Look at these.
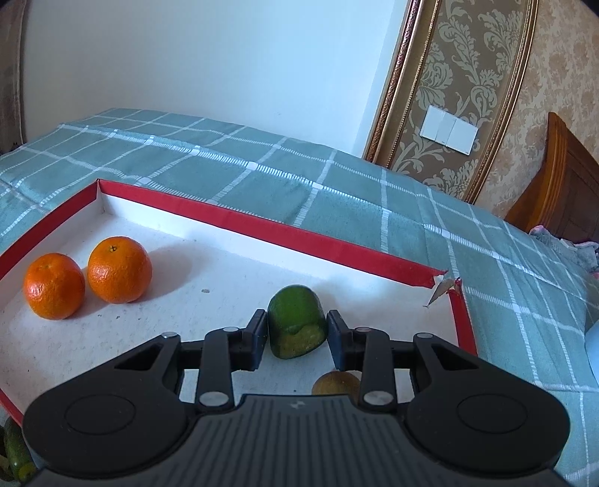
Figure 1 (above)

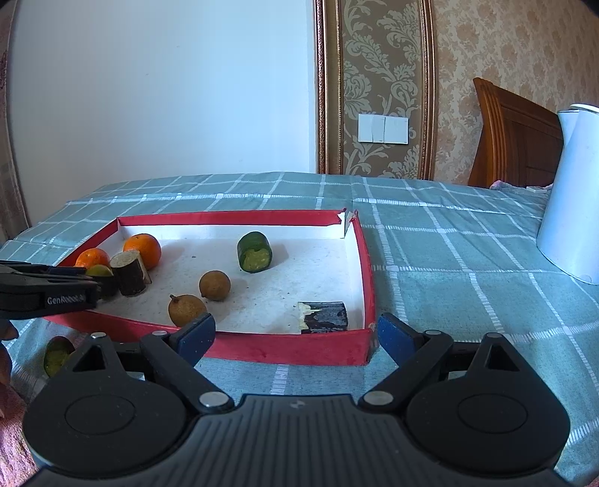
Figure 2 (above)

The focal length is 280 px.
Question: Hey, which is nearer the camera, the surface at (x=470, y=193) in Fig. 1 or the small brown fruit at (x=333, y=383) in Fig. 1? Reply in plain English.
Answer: Looks like the small brown fruit at (x=333, y=383) in Fig. 1.

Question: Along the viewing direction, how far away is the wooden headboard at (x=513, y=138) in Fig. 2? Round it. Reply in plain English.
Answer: 31 inches from the camera.

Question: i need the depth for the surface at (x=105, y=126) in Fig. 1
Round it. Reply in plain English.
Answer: 16 inches or so.

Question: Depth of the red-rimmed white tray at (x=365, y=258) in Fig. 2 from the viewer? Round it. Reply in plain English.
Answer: 9 inches or so.

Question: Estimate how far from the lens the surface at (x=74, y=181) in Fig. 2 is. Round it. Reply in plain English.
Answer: Estimated at 31 inches.

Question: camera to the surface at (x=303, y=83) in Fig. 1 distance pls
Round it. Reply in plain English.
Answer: The camera is 25 inches from the surface at (x=303, y=83) in Fig. 1.

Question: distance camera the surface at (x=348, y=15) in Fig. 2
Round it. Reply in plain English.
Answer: 24 inches.

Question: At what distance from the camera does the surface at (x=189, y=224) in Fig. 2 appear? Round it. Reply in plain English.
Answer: Approximately 13 inches.

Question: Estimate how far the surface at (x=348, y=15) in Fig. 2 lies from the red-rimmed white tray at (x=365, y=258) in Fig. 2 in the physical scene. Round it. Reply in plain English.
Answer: About 32 inches.

